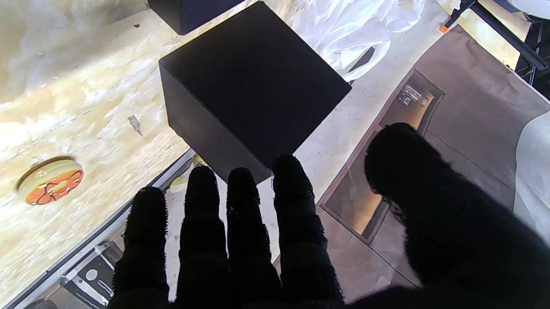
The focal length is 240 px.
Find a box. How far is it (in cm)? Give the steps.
Location: (253, 85)
Edges: (192, 39), (300, 146)
Apparent size = sqrt((300 - 192)^2 + (146 - 39)^2) = 152 px
True size ≈ 14.2 cm
Depth = focal length * true size / apparent size = 240 * 14.2 / 152 = 22.4 cm
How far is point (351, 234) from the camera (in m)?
0.56
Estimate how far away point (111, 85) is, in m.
0.19
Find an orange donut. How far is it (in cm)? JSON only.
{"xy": [51, 186], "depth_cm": 19.9}
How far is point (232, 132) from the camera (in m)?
0.21
